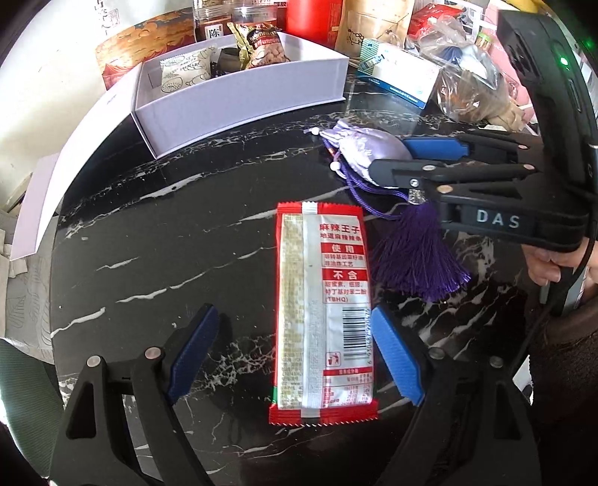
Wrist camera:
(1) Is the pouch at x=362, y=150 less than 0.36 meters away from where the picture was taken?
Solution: yes
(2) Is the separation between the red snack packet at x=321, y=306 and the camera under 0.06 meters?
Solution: no
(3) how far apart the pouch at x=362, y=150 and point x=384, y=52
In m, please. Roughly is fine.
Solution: 0.23 meters
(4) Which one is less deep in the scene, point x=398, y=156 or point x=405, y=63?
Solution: point x=398, y=156
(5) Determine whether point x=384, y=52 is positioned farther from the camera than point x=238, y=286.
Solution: yes
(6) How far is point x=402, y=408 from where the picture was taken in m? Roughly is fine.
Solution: 0.10 meters
